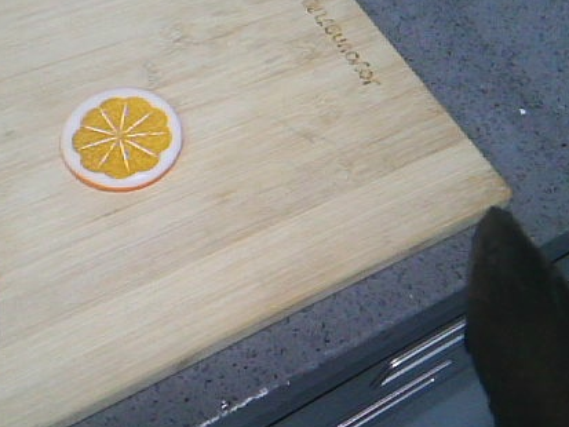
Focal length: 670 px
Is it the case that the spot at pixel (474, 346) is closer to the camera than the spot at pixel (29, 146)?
Yes
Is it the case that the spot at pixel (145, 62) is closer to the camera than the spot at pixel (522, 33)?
Yes
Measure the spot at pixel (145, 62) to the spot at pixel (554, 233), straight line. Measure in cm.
About 22.0 centimetres.
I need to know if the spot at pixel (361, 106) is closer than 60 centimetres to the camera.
Yes
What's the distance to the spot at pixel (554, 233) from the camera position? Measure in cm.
About 33.5 centimetres from the camera.
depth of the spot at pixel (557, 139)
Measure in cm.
36.3 centimetres from the camera.
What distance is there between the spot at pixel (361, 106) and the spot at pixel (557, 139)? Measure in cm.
My estimate is 10.6 centimetres.
